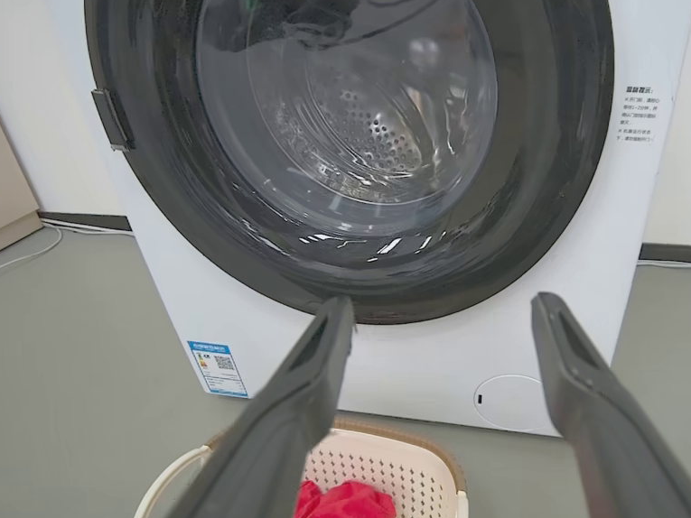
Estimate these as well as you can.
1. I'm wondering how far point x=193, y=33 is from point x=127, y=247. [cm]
101.0
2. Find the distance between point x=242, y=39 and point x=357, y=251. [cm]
24.1
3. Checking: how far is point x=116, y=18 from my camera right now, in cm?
42.1
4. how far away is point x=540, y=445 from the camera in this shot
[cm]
58.8
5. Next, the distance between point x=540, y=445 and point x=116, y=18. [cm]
69.3
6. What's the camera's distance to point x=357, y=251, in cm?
49.9
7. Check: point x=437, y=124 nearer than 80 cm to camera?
Yes.
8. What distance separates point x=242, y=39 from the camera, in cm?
43.7
